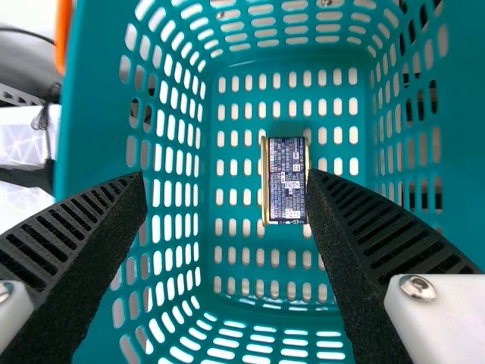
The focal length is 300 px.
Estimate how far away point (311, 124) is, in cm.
36.5
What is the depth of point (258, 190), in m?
0.371
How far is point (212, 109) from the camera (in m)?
0.389
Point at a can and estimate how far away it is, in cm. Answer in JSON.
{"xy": [285, 155], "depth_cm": 31.3}
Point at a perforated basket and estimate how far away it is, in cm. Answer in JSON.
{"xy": [177, 83], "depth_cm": 31.8}
